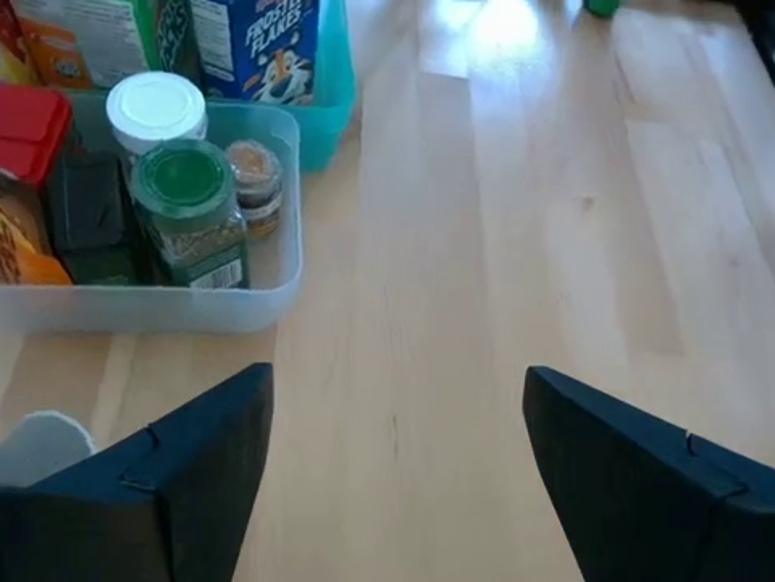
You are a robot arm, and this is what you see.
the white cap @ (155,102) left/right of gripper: left
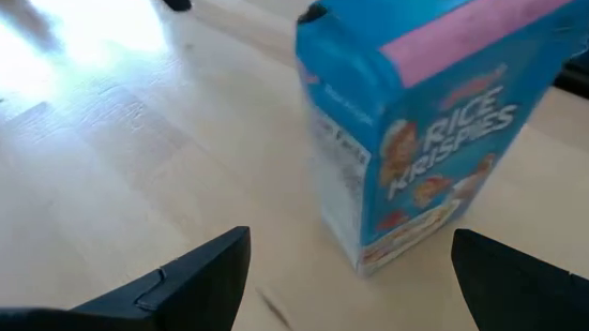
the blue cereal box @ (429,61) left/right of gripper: right
